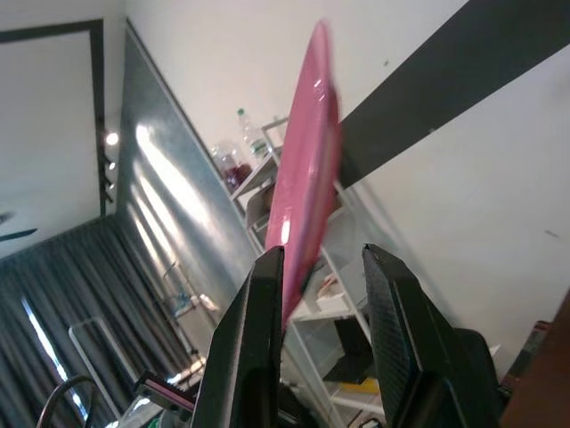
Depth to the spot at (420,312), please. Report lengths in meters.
Approximately 0.075 meters
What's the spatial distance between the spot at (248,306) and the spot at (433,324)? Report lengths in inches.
Approximately 1.5 inches
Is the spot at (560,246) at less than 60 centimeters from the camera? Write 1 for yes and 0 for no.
0
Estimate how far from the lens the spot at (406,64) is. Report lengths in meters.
Approximately 0.975 meters
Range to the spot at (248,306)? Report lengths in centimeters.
Approximately 7.6 centimeters
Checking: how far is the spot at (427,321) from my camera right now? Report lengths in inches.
Approximately 2.9 inches
